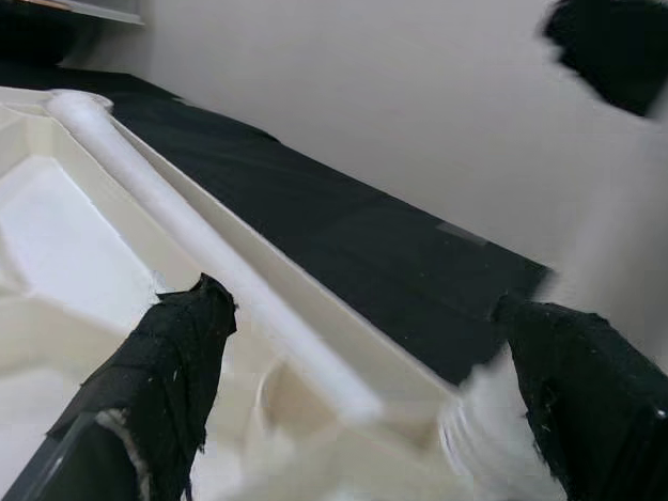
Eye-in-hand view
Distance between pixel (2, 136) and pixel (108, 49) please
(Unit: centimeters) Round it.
61 centimeters
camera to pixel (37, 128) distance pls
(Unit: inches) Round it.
12 inches
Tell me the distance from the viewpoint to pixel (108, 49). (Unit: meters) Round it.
0.82 meters
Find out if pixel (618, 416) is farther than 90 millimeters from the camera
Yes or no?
no
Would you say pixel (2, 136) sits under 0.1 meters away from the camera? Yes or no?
no
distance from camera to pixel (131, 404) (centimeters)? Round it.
6 centimeters
